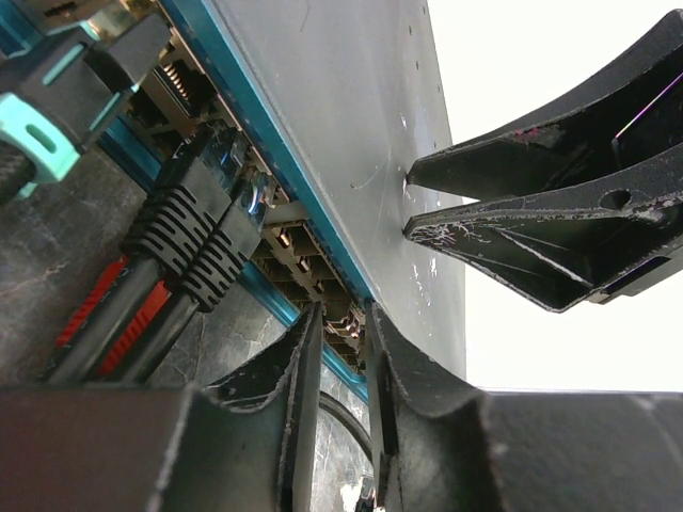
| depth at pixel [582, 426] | 3.2 cm. |
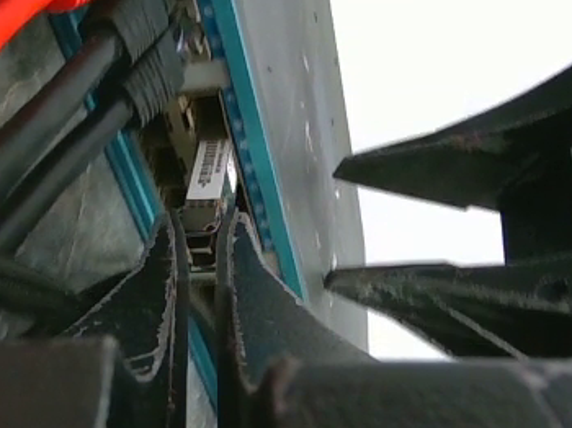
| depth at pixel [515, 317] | 24.1 cm. |
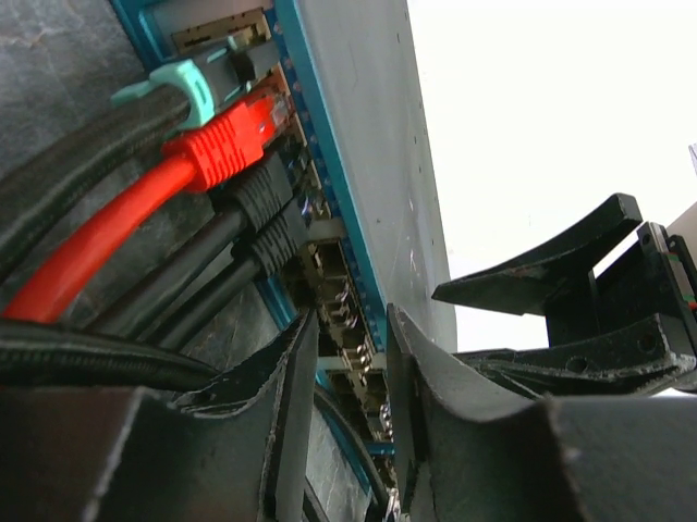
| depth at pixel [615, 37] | 56.4 cm. |
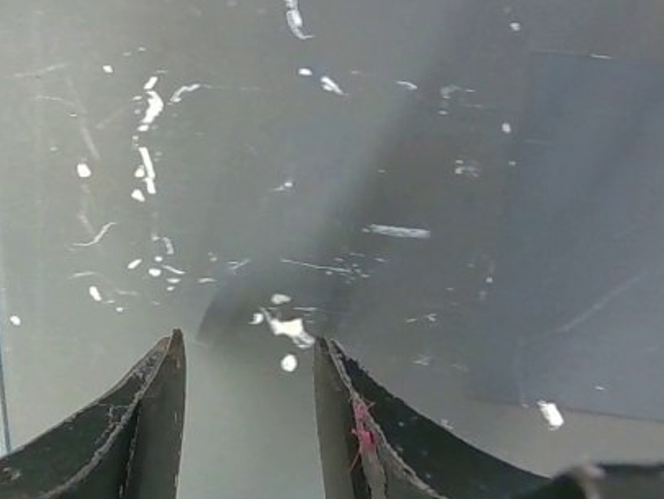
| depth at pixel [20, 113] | 14.6 cm. |
